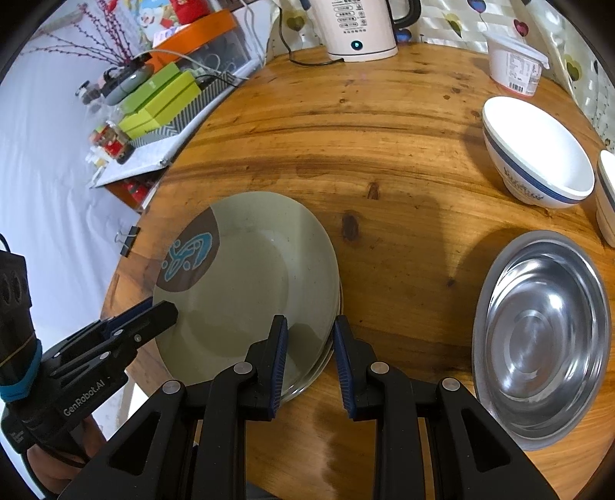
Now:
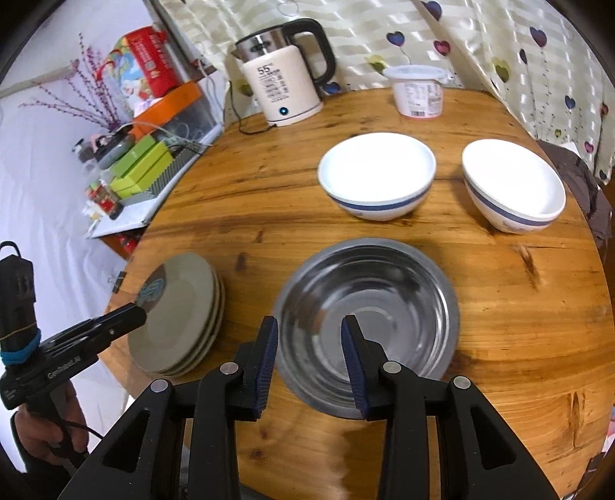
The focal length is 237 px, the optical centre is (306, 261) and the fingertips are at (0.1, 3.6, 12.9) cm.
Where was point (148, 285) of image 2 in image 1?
[185, 243]
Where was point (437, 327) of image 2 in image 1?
[590, 342]
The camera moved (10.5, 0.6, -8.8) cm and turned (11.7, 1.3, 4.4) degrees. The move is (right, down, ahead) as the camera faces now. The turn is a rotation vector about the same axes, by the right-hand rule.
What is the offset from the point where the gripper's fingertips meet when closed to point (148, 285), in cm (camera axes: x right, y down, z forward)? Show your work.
In image 1: (185, 243)
Lens distortion: too large to triangulate
Depth by eye ≈ 26.3 cm
Right of the camera ≈ -21.1 cm
Down from the camera ≈ 3.3 cm
Offset = (right, down, depth) - fingertips = (-21.1, 3.3, 26.3) - (0.1, 3.6, 12.9) = (-21.2, -0.3, 13.4) cm
Between the fingers? no
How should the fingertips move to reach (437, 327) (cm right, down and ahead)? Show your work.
In image 1: (590, 342)
Lens distortion: too large to triangulate
Depth by eye ≈ 13.2 cm
Right of the camera ≈ 8.5 cm
Down from the camera ≈ 4.3 cm
Offset = (right, down, depth) - fingertips = (8.5, 4.3, 13.2) - (0.1, 3.6, 12.9) = (8.4, 0.7, 0.3) cm
Between the fingers? no
